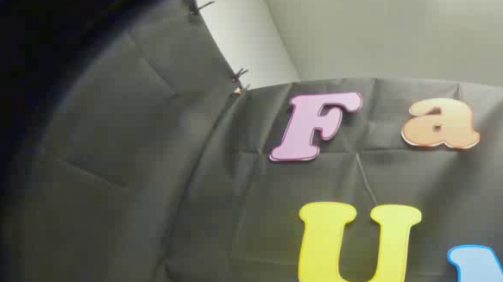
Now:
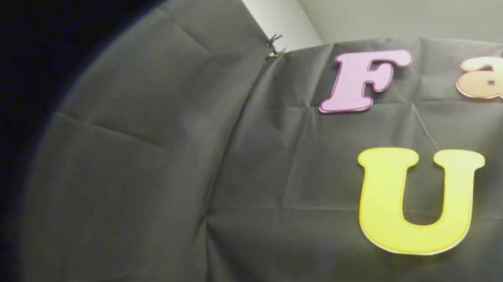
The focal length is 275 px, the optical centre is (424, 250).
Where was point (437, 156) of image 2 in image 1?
[374, 212]
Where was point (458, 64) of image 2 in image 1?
[407, 107]
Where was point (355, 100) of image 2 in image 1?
[303, 148]
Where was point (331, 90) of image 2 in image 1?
[282, 137]
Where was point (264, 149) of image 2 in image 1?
[218, 196]
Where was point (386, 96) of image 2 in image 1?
[333, 144]
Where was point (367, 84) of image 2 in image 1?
[315, 130]
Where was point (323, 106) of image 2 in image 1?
[273, 154]
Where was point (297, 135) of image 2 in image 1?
[247, 184]
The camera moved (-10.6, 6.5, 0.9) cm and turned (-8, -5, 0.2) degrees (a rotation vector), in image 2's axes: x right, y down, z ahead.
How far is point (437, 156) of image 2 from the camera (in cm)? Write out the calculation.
Same point in image 1: (374, 212)
Lens distortion: too large to triangulate
Depth ≈ 72.4 cm
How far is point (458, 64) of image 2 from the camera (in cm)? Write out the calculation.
Same point in image 1: (407, 107)
Lens distortion: too large to triangulate
Depth ≈ 73.4 cm
